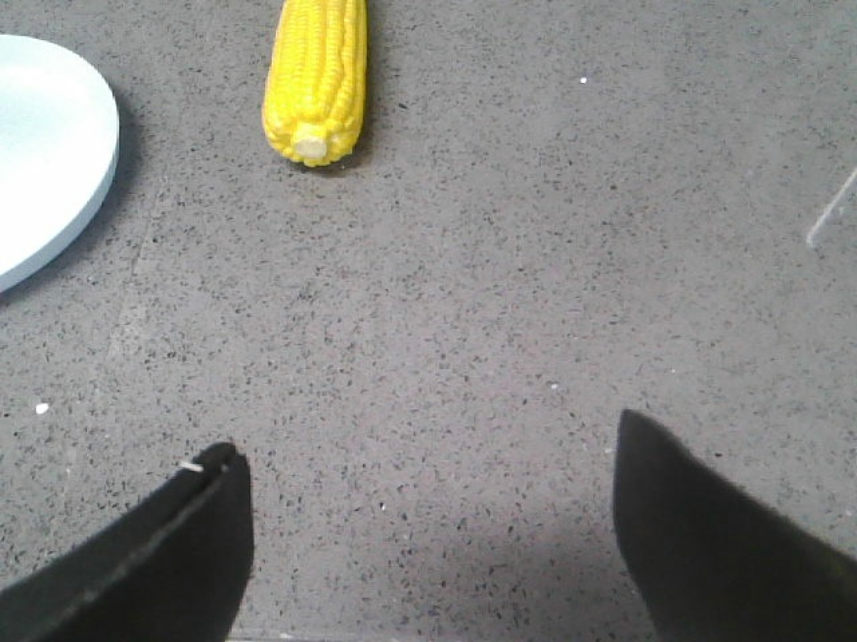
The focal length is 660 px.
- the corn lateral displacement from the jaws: left by 5.7 cm
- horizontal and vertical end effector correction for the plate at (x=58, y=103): left by 20.8 cm / up by 4.6 cm
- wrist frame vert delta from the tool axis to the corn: up by 6.3 cm
